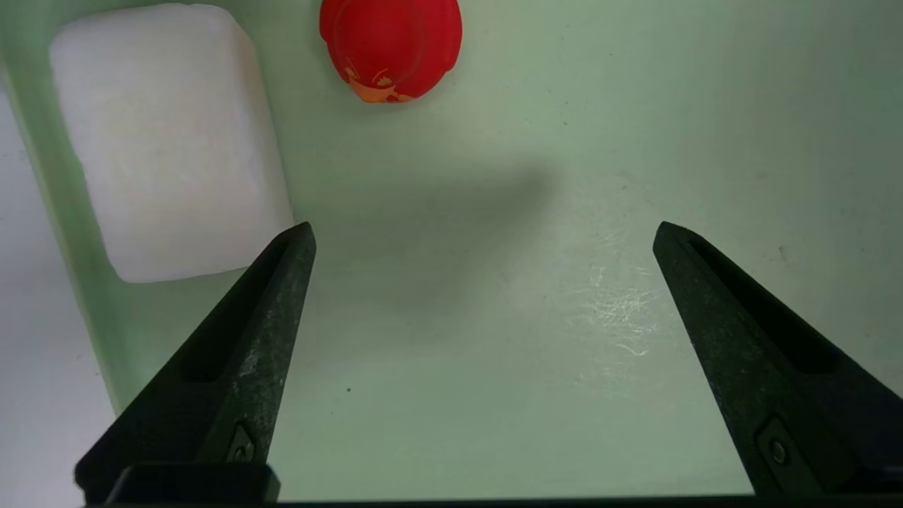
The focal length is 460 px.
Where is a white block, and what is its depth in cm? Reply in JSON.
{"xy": [158, 80], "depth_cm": 14.1}
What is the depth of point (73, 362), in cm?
18.9
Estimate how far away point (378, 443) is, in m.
0.194
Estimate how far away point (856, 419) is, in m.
0.065
